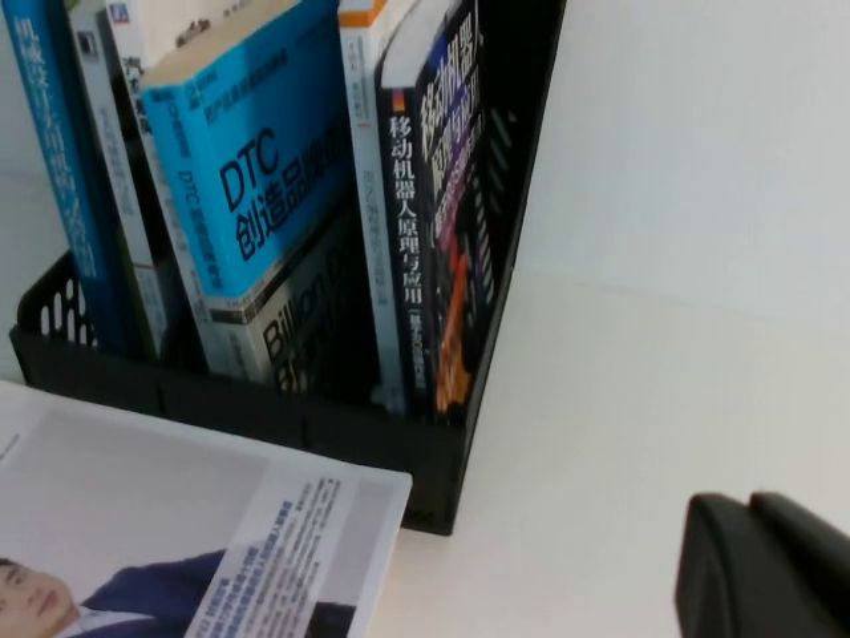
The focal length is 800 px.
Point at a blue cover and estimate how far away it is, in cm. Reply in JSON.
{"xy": [40, 32], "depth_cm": 35.0}
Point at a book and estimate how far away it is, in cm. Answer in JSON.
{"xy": [149, 525], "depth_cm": 39.6}
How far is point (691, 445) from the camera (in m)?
0.53
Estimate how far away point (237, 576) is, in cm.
38.0
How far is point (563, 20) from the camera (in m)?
0.53
